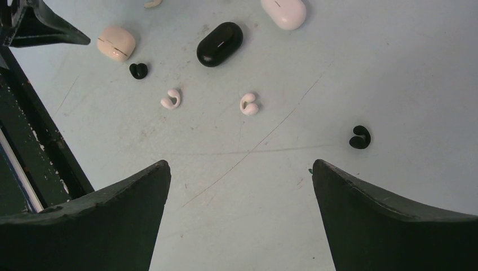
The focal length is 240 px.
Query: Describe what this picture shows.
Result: Two dark gripper fingers reach over a pale grey table scattered with small black, white and pinkish rounded objects.
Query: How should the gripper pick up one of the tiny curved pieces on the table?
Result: Gently, with the fingertips
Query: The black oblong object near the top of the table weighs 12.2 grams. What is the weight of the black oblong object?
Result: 12.2 grams
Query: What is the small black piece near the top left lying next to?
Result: A rounded pinkish object
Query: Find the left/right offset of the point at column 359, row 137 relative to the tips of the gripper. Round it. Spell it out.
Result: Right by fourteen centimetres
